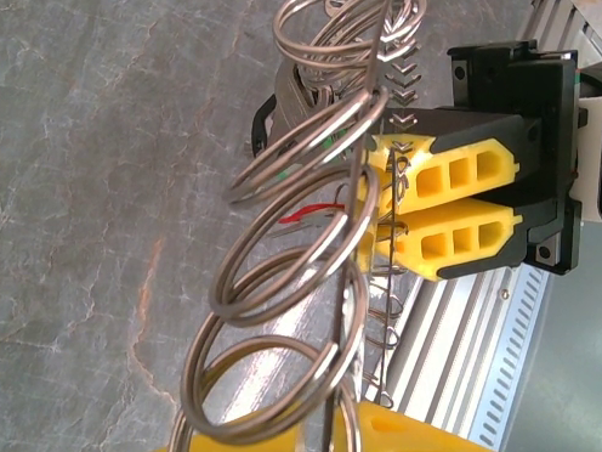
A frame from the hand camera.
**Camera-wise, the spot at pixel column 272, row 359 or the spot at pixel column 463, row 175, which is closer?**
spot at pixel column 463, row 175

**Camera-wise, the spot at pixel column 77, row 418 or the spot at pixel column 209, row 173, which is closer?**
spot at pixel column 77, row 418

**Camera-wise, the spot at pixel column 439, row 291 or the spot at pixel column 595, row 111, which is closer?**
spot at pixel column 595, row 111

